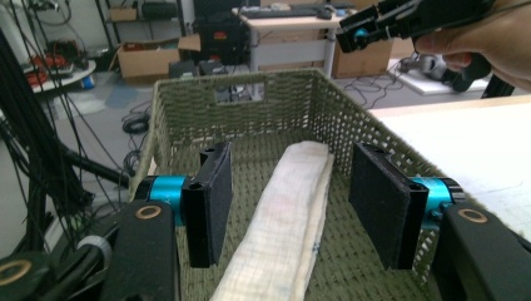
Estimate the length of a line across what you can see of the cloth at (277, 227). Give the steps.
True span ≈ 8.1 cm
Edges: (253, 215), (319, 248)
Span in the image = √((319 − 253)² + (248 − 215)²) = 74 px
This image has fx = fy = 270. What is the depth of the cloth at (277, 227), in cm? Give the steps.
Distance = focal length × true span ÷ span in the image = 270 × 8.1 ÷ 74 = 29.6 cm
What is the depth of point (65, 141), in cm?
170.7
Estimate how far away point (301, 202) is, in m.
0.33
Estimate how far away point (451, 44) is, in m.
0.23
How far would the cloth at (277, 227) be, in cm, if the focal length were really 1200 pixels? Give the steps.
Distance = focal length × true span ÷ span in the image = 1200 × 8.1 ÷ 74 = 131.4 cm
